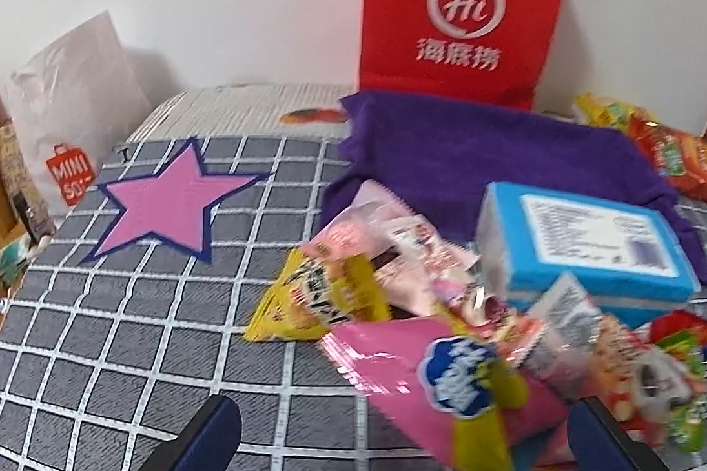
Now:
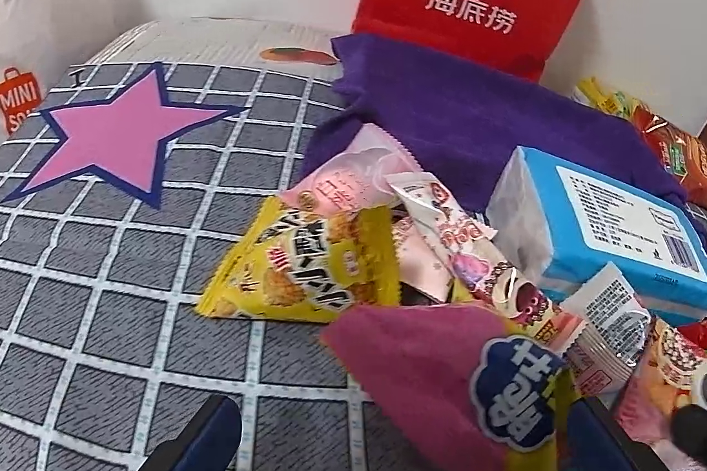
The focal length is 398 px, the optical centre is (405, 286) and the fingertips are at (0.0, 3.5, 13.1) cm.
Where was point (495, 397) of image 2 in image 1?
[437, 379]
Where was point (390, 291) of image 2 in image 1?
[381, 312]
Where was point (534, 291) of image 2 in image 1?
[498, 303]
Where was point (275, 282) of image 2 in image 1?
[297, 312]
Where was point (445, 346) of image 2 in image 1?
[402, 346]
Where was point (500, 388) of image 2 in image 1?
[440, 372]
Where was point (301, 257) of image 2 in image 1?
[313, 293]
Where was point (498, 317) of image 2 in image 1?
[450, 324]
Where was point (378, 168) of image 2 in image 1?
[375, 218]
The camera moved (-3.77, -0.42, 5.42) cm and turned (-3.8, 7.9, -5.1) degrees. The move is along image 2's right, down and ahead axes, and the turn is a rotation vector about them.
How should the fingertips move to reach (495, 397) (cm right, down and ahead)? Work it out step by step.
Same point in image 1: (437, 379)
Lens distortion: small
Corrected for the turn = (437, 379) rotated by (3.8, -7.9, 5.1) degrees = (375, 352)
Disparity in x = 375 - 495 = -120 px
Pixels from centre = 375 - 405 = -30 px
Depth = (focal length * move right - pixels from centre * move ahead) / disparity = (398 * (-3.77) - (-30) * 5.42) / (-120) = (-1500.46 - (-162.6)) / (-120) = -1337.86 / (-120) = 11.1 cm
Right of the camera: about 2.7 cm
Down from the camera: about 3.3 cm
Offset = (right, down, depth) - fingertips = (2.7, 3.3, 11.1) - (0.0, 3.5, 13.1) = (2.7, -0.2, -2.0) cm
Between the fingers? maybe
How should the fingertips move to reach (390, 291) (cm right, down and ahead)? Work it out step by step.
Same point in image 1: (381, 312)
Lens distortion: small
Corrected for the turn = (381, 312) rotated by (3.8, -7.9, 5.1) degrees = (324, 281)
Disparity in x = 324 - 390 = -66 px
Pixels from centre = 324 - 405 = -81 px
Depth = (focal length * move right - pixels from centre * move ahead) / disparity = (398 * (-3.77) - (-81) * 5.42) / (-66) = (-1500.46 - (-439.02)) / (-66) = -1061.44 / (-66) = 16.1 cm
Right of the camera = (x - centre x) * depth / focal length = (390 - 405) * 16.1 / 398 = -0.6 cm
Down from the camera = (y - centre y) * depth / focal length = (291 - 286) * 16.1 / 398 = 0.2 cm
Offset = (right, down, depth) - fingertips = (-0.6, 0.2, 16.1) - (0.0, 3.5, 13.1) = (-0.6, -3.3, 3.0) cm
Between the fingers? no
